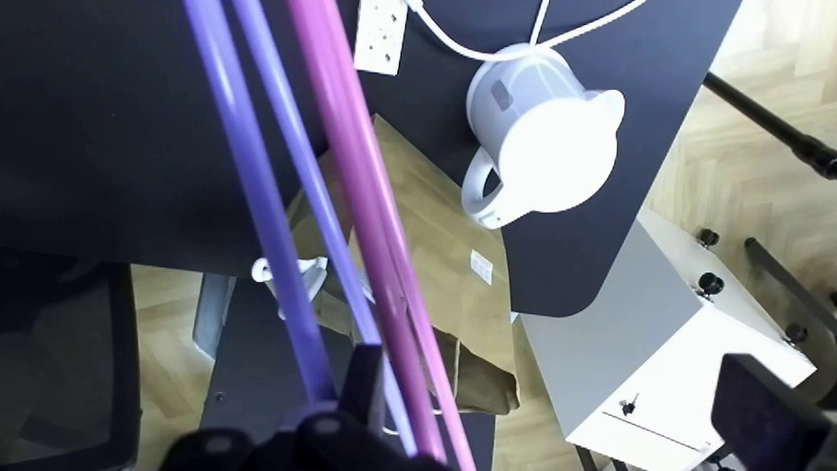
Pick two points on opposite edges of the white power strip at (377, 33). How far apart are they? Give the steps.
Physical size: about 5.0 cm
Endpoints: (357, 32), (403, 36)
Size in pixels = sqrt((403 - 357)^2 + (36 - 32)^2) = 46 px
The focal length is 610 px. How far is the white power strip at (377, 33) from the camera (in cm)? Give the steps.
Depth = focal length * physical size / size in pixels = 610 * 5.0 / 46 = 66.3 cm
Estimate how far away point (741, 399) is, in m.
0.147
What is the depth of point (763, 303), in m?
2.039
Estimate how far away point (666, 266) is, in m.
1.421
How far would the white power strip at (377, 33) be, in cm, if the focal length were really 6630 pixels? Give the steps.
Depth = focal length * physical size / size in pixels = 6630 * 5.0 / 46 = 720.7 cm
